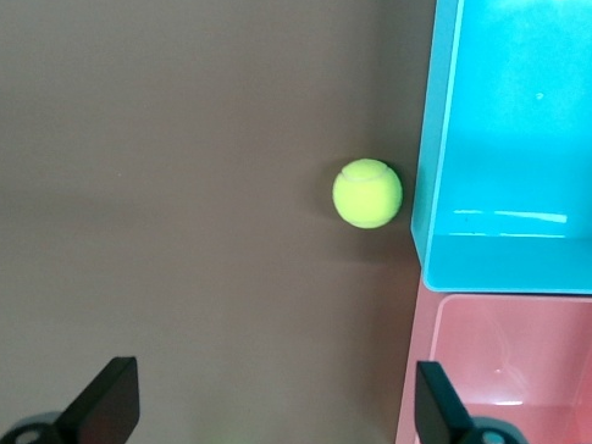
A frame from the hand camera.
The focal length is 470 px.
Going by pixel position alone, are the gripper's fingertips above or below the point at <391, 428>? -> above
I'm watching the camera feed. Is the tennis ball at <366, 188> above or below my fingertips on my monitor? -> above
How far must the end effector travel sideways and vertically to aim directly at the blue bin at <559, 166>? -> right by 270 millimetres and up by 56 millimetres
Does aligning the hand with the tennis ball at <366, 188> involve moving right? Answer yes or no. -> yes
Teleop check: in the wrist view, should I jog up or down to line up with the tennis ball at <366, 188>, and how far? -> up by 37 millimetres
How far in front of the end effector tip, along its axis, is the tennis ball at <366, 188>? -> 287 millimetres
